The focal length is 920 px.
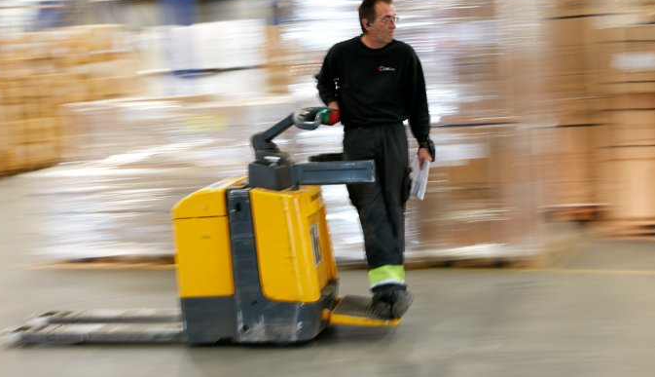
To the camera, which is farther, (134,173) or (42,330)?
(134,173)

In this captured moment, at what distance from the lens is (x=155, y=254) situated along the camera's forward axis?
649cm

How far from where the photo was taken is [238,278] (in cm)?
435

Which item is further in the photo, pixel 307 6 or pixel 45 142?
pixel 45 142

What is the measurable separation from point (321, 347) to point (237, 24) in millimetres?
8710

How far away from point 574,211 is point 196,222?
3.83 metres

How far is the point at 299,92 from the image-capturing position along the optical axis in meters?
6.14

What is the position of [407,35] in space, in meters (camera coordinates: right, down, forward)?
(0.51, -0.97, 5.89)

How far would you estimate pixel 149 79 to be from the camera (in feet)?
28.5

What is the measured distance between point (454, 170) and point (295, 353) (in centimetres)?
205

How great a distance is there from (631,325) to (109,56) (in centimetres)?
821

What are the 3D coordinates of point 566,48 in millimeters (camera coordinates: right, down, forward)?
(1866, -1092, 7261)

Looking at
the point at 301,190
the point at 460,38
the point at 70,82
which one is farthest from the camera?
the point at 70,82

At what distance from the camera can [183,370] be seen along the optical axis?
4165 millimetres

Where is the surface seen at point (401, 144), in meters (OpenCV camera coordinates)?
(0.36, -0.21, 4.54)

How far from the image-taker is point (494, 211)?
591 cm

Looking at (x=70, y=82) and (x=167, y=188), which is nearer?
(x=167, y=188)

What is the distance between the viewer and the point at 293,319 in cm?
432

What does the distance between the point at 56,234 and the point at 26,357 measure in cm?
237

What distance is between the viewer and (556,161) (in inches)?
283

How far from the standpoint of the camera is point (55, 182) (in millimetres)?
6743

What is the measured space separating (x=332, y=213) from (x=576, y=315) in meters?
1.86

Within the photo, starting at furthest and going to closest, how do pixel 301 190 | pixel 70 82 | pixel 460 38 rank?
pixel 70 82, pixel 460 38, pixel 301 190
